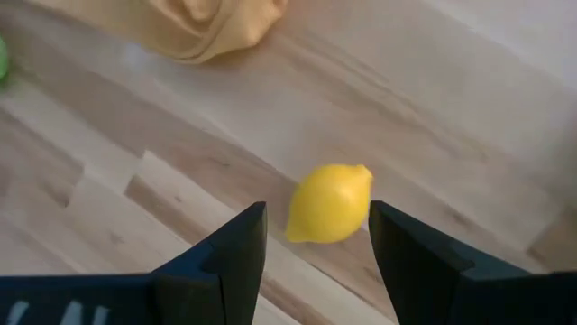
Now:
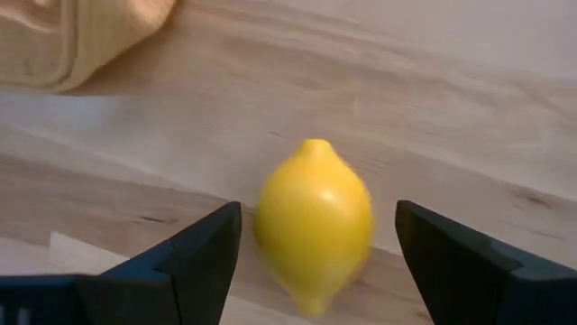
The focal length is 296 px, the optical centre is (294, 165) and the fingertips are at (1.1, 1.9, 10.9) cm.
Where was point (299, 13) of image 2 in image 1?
[348, 57]
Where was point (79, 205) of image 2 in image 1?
[170, 137]
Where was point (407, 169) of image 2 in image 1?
[388, 179]
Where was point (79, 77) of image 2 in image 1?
[201, 59]
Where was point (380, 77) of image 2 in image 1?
[388, 114]
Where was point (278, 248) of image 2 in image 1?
[300, 212]
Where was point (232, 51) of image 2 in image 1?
[297, 67]
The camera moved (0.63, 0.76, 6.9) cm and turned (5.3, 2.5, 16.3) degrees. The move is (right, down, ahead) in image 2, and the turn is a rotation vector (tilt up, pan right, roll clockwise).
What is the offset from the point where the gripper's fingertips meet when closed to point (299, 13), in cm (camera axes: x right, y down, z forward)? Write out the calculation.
Same point in image 1: (348, 57)
Lens distortion: small
Corrected for the turn = (348, 57) rotated by (-5.3, -2.5, -16.3) degrees = (306, 79)
Disparity in y = 79 - 13 = 66 px
Pixels from centre = 79 - 165 = -86 px
Depth = (focal length * move down - pixels from centre * move ahead) / disparity = (296 * 0.76 - (-86) * 6.9) / 66 = (224.96 - (-593.4)) / 66 = 818.36 / 66 = 12.4 cm
Right of the camera = (x - centre x) * depth / focal length = (299 - 294) * 12.4 / 296 = 0.2 cm
Down from the camera = (y - centre y) * depth / focal length = (13 - 165) * 12.4 / 296 = -6.4 cm
From the fingertips = (right, down, depth) - fingertips = (0.2, -6.4, 12.4) - (1.1, 1.9, 10.9) = (-0.9, -8.3, 1.5) cm
Between the fingers? no
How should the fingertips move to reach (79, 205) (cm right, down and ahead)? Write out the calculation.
Same point in image 1: (170, 137)
Lens distortion: small
Corrected for the turn = (170, 137) rotated by (-5.3, -2.5, -16.3) degrees = (155, 202)
Disparity in x = 155 - 79 = 76 px
Pixels from centre = 155 - 294 = -139 px
Depth = (focal length * move right - pixels from centre * move ahead) / disparity = (296 * 0.63 - (-139) * 6.9) / 76 = (186.48 - (-959.1)) / 76 = 1145.58 / 76 = 15.1 cm
Right of the camera ≈ -11.2 cm
Down from the camera ≈ 2.1 cm
From the fingertips = (right, down, depth) - fingertips = (-11.2, 2.1, 15.1) - (1.1, 1.9, 10.9) = (-12.3, 0.2, 4.2) cm
Between the fingers? no
